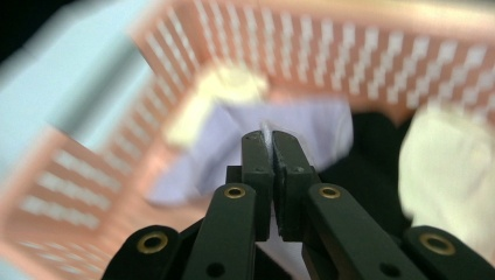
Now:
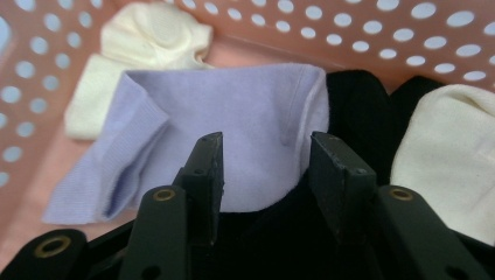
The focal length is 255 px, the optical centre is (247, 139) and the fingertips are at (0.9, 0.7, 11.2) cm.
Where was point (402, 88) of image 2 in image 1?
[405, 124]
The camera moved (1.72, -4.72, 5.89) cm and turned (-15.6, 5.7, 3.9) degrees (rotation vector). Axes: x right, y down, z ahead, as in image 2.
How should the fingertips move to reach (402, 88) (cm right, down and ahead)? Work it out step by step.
Match in image 1: (405, 124)
Lens distortion: small
With the camera's turn undone = (405, 124) rotated by (15.6, -5.7, -3.9) degrees = (376, 44)
Shift in y = 44 - 88 = -44 px
Pixels from centre = 44 - 139 = -95 px
Depth = (focal length * move down - pixels from centre * move ahead) / shift = (255 * (-4.72) - (-95) * 5.89) / (-44) = (-1203.6 - (-559.55)) / (-44) = -644.05 / (-44) = 14.6 cm
Right of the camera = (x - centre x) * depth / focal length = (402 - 247) * 14.6 / 255 = 8.9 cm
Down from the camera = (y - centre y) * depth / focal length = (88 - 139) * 14.6 / 255 = -2.9 cm
Offset = (right, down, depth) - fingertips = (8.9, -2.9, 14.6) - (0.9, 0.7, 11.2) = (8.0, -3.6, 3.4) cm
Between the fingers? no
